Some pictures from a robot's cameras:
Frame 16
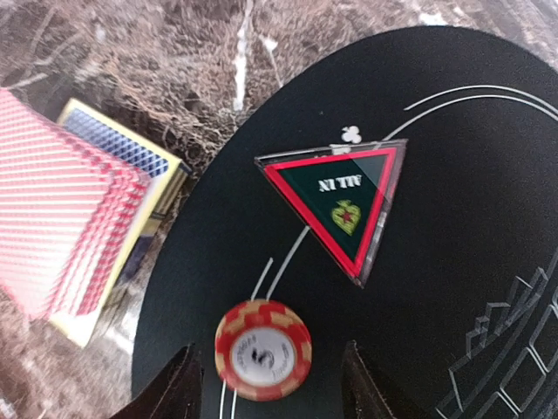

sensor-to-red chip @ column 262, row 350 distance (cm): 11.3
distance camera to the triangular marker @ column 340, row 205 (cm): 12.6
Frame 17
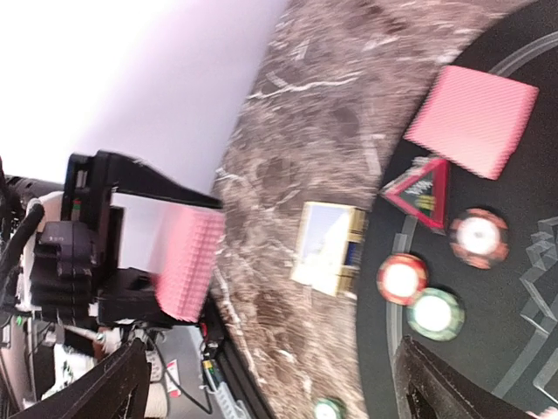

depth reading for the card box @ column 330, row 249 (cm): 29.3
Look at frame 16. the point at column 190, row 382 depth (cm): 8.1
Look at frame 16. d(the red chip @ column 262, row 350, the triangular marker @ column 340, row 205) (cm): 6.9
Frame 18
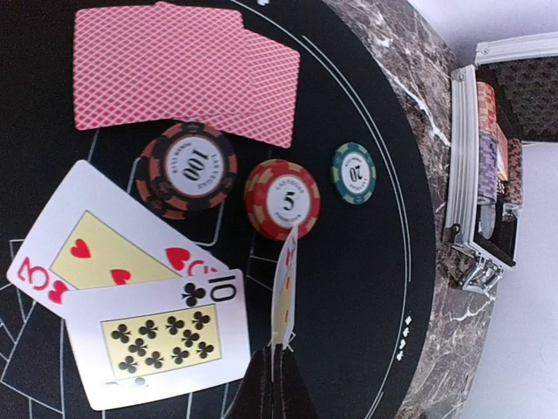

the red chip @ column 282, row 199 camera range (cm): 14.9
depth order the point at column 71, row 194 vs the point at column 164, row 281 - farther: point at column 164, row 281
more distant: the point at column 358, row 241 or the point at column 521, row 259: point at column 521, row 259
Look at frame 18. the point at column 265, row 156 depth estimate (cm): 15.6
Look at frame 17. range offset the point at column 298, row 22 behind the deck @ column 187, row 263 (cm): 30.6
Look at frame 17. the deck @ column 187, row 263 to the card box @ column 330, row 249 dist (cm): 17.4
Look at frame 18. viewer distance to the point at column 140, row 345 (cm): 12.1
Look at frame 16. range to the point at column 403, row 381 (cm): 12.5
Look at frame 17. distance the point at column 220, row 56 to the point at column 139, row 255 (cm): 48.8
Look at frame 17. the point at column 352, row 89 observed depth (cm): 33.2
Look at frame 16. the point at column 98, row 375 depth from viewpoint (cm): 11.8
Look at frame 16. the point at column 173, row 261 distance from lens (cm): 12.3
